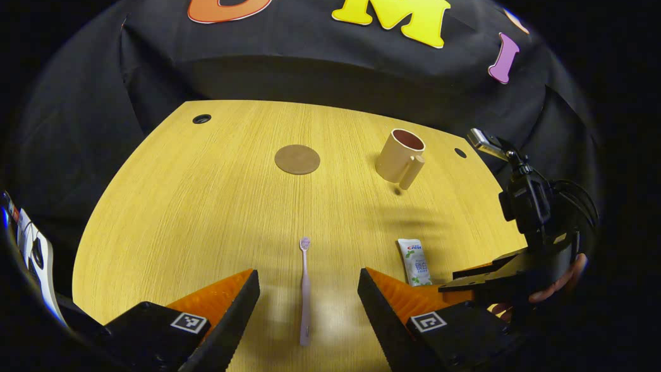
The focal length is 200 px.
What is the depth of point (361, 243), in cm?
29.1
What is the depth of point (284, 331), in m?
0.19
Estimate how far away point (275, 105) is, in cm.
55.6
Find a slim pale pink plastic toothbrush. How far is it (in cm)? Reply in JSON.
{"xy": [305, 290], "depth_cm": 23.1}
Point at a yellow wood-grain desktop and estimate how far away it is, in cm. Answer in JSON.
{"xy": [194, 214], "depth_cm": 28.1}
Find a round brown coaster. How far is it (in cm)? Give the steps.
Pixel: (297, 159)
Endpoints: (274, 159), (320, 159)
Size in pixels = 320 - 274 = 46 px
Physical size ≈ 9.3 cm
Distance from the camera = focal length · physical size / size in pixels = 200 · 9.3 / 46 = 40.4 cm
